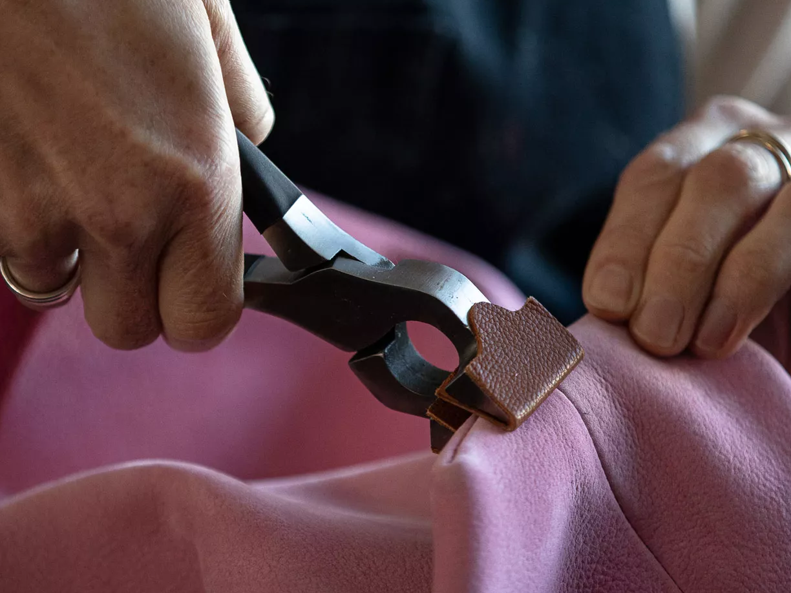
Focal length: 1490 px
Q1. depth from camera for point (724, 509)
In centimetres, please.
A1. Relative to the camera, point (724, 509) sits at a depth of 28.7 cm.

Q2. What is the Euclidean distance between the brown leather tab at pixel (519, 358) and the metal pliers at pixel (385, 307) in centimetres?
A2. Between the brown leather tab at pixel (519, 358) and the metal pliers at pixel (385, 307), the distance is 3.1 cm.

Q3. Distance of the brown leather tab at pixel (519, 358) from the lens in centimetres?
A3. Along the camera's viewing axis, the brown leather tab at pixel (519, 358) is 29.3 cm out.

Q4. Checking: how far is point (50, 447) from point (682, 558) in centimetres?
A4. The 3D distance between point (50, 447) and point (682, 558) comes to 15.5 cm.

